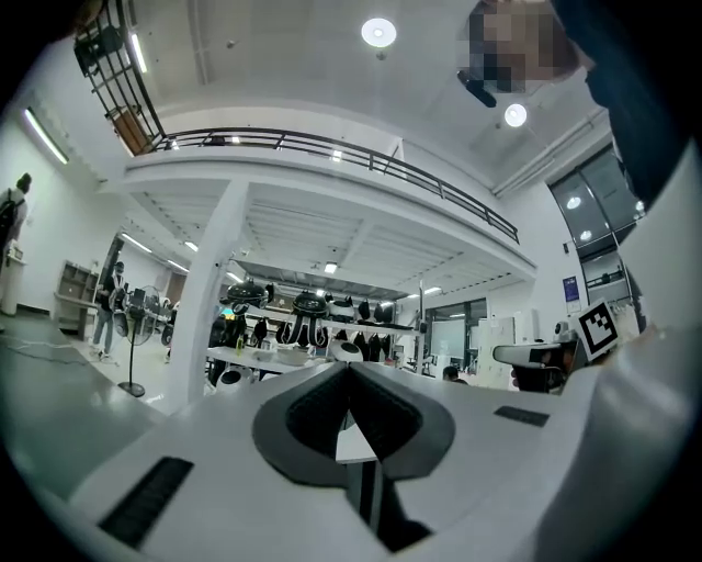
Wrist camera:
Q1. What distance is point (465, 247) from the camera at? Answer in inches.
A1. approximately 83.2 in

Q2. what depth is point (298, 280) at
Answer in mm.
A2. approximately 1787 mm

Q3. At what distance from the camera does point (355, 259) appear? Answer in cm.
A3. approximately 351.3 cm

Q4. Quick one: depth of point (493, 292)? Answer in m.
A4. approximately 3.483 m

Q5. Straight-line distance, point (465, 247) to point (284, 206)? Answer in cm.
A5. approximately 266.8 cm

